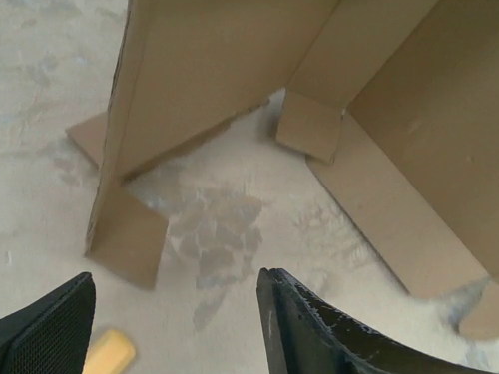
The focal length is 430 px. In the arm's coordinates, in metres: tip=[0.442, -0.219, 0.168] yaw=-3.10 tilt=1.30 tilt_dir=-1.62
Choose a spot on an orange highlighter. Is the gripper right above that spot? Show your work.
Orange highlighter: at (110, 357)
Where the gripper would land: (125, 336)
Gap right in the image ≈ -0.009 m
Gap up in the image ≈ -0.014 m
Image right, in the arm's axes = (cos(yaw), sin(yaw)) = (cos(-3.10), sin(-3.10)) = (-0.999, -0.042)
Image up, in the arm's axes = (-sin(yaw), cos(yaw)) = (0.042, -0.999)
Move = gap right · image right + gap up · image up = -0.009 · (-0.999, -0.042) + (-0.014) · (0.042, -0.999) = (0.008, 0.014) m
Target = tip + move = (0.442, -0.219) + (0.008, 0.014) = (0.450, -0.205) m
Distance to move = √(0.008² + 0.014²) = 0.016 m
Lined up (within 0.02 m)? 0.016 < 0.02, so yes
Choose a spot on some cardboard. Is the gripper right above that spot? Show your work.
Cardboard: at (444, 63)
Where the gripper would land: (125, 336)
Gap right in the image ≈ 0.192 m
Gap up in the image ≈ 0.176 m
Image right, in the arm's axes = (cos(yaw), sin(yaw)) = (cos(-3.10), sin(-3.10)) = (-0.999, -0.042)
Image up, in the arm's axes = (-sin(yaw), cos(yaw)) = (0.042, -0.999)
Move = gap right · image right + gap up · image up = 0.192 · (-0.999, -0.042) + 0.176 · (0.042, -0.999) = (-0.184, -0.184) m
Target = tip + move = (0.442, -0.219) + (-0.184, -0.184) = (0.258, -0.403) m
Distance to move = √((-0.184)² + (-0.184)²) = 0.260 m
Lined up (within 0.02 m)? 0.260 ≥ 0.02, so no
